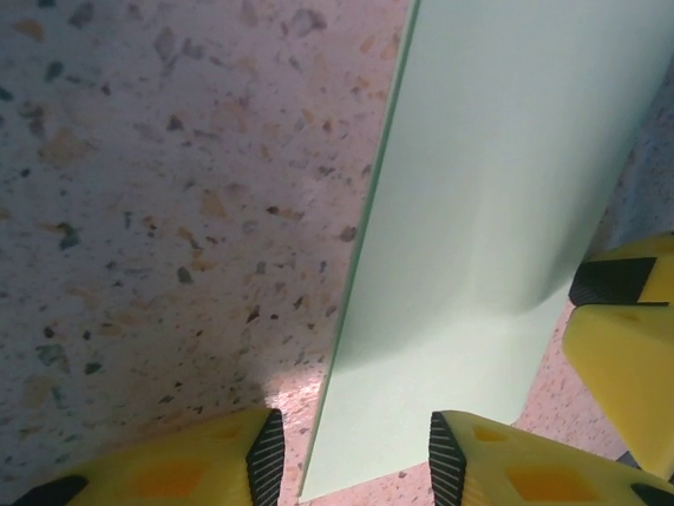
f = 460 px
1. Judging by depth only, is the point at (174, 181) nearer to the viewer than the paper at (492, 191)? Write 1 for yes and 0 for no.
1
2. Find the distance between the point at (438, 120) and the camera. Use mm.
89
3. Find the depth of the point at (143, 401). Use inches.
3.0
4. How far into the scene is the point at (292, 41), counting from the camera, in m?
0.067
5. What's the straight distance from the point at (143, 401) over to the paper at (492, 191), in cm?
8.5
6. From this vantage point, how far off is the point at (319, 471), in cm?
11.1
